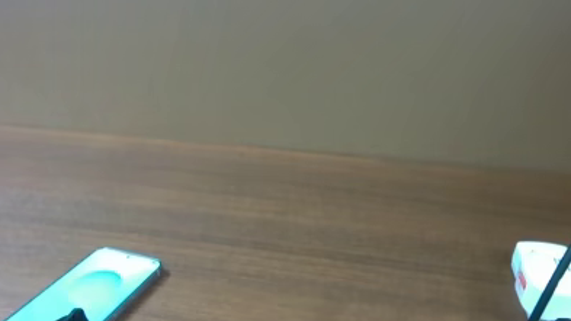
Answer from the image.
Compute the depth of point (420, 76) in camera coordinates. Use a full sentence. Point (420, 76) has a depth from the camera of 57.7 centimeters.
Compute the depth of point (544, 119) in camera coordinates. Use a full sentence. Point (544, 119) has a depth from the camera of 56.6 centimeters.
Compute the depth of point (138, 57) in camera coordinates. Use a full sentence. Point (138, 57) has a depth from the camera of 64.6 centimeters.
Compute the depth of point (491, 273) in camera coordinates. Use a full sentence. Point (491, 273) has a depth from the camera of 40.1 centimeters.
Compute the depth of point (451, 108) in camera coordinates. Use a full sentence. Point (451, 108) has a depth from the camera of 58.5 centimeters.
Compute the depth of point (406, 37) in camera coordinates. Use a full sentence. Point (406, 37) has a depth from the camera of 56.2 centimeters.
